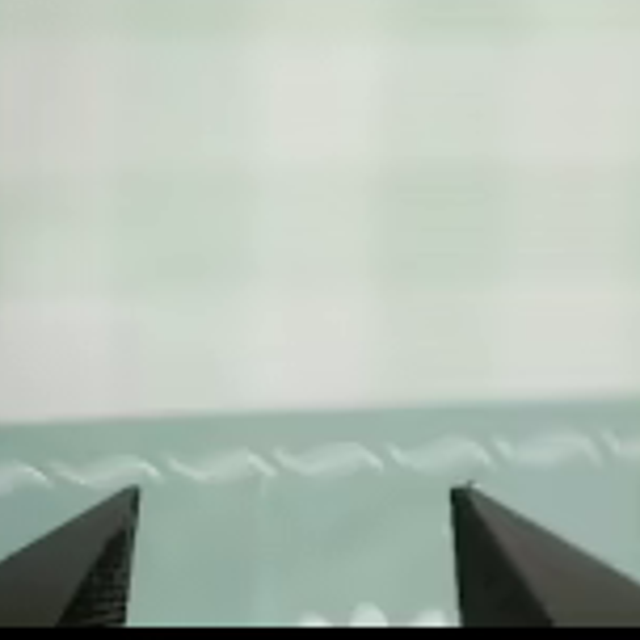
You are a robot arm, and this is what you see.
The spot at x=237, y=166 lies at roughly 29.8cm from the camera.
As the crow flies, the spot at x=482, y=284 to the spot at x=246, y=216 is 7.9cm.
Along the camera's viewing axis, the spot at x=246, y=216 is 30.1cm out.
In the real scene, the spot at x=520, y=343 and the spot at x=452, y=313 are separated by 2.5cm, point to point.
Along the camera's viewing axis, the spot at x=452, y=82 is 30.1cm out.
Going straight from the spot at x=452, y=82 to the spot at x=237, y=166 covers 7.1cm.
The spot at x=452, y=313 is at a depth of 31.2cm.
